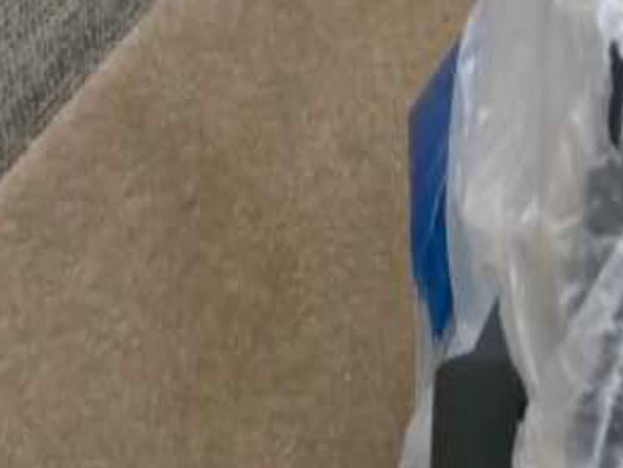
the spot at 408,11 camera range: 19 in.
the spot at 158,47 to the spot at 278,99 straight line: 3 in.
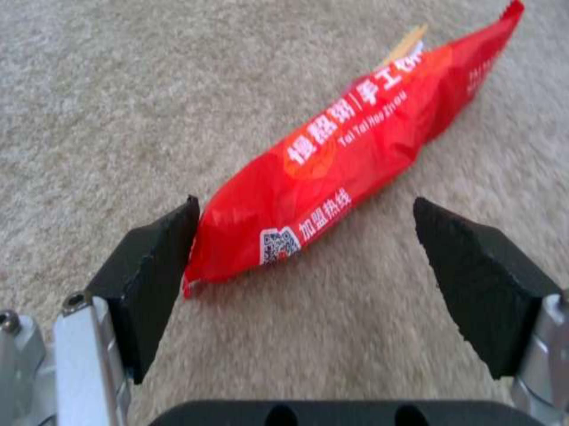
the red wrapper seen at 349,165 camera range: 6 in.
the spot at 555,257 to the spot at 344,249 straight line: 4 in.
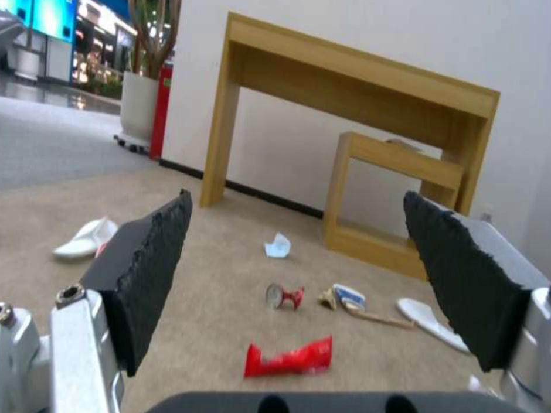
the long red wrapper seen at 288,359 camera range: 24 in.
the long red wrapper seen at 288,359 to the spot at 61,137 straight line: 88 in.
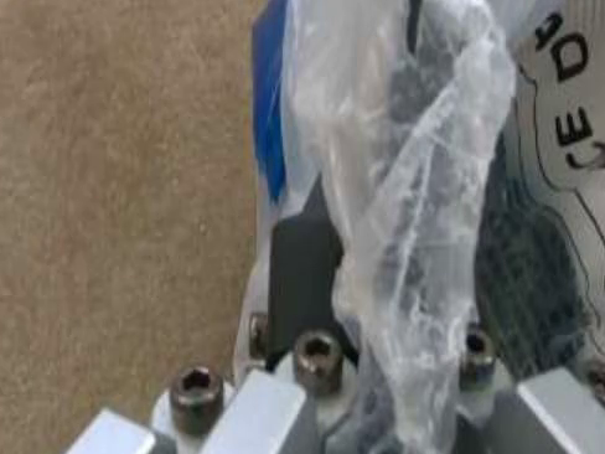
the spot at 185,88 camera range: 16 in.
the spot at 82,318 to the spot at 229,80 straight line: 6 in.
